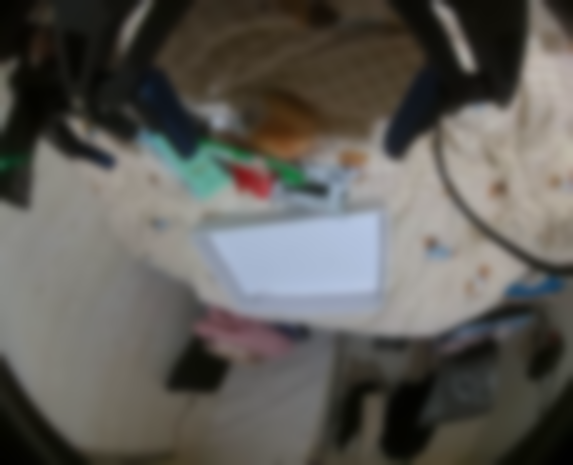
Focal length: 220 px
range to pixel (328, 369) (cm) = 113.5
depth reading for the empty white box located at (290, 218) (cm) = 25.4
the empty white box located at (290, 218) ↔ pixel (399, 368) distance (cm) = 192.0
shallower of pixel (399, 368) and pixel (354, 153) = pixel (354, 153)
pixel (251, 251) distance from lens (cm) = 34.4
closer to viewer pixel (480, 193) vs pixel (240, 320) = pixel (480, 193)
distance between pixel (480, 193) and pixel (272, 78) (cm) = 27.7
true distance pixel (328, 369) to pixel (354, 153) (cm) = 137.2
